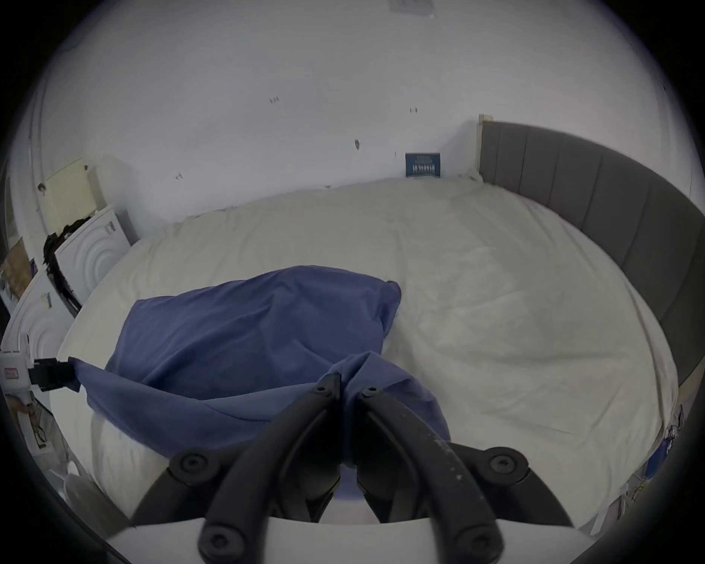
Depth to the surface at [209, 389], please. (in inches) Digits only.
8.4
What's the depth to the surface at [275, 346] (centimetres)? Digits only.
24.6
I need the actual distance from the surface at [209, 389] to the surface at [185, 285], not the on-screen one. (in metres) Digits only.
0.318
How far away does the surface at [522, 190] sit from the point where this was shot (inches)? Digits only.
21.0
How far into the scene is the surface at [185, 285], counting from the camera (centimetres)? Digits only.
40.8
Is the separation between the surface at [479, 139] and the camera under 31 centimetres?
No.
